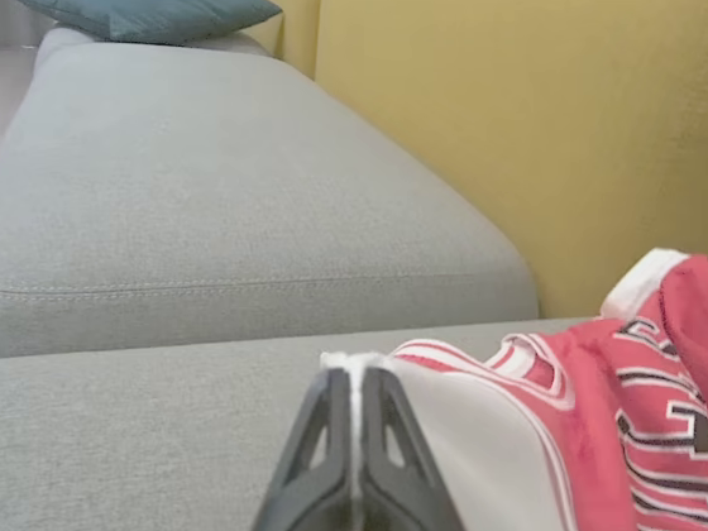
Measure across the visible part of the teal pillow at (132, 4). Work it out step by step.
Actual span: about 62.1 cm
Opposite edges: (24, 4), (274, 4)
Span in pixels = 274 - 24 = 250 px
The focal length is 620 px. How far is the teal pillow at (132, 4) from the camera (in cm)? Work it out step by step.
Depth = focal length * actual span / span in pixels = 620 * 62.1 / 250 = 154.0 cm
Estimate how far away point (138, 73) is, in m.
1.02
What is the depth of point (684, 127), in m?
0.53
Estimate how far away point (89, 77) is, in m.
0.98
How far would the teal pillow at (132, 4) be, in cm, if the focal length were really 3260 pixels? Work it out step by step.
Depth = focal length * actual span / span in pixels = 3260 * 62.1 / 250 = 809.8 cm
